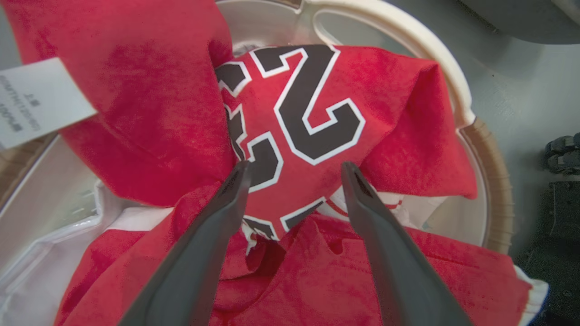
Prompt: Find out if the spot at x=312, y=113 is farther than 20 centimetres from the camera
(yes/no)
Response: No

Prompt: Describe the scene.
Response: A two-fingered gripper is over a pale, round container with red fabric items in it. One piece has large black figures with white outlines, and a white label shows at the left. The floor around the container is grey.

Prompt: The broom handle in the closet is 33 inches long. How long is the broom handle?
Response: The broom handle is 33 inches long.

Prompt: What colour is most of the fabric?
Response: Red

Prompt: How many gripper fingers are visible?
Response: There are two gripper fingers visible.

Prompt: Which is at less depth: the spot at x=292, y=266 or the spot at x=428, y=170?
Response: The spot at x=428, y=170

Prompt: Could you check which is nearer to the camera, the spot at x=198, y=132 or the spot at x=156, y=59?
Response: The spot at x=156, y=59

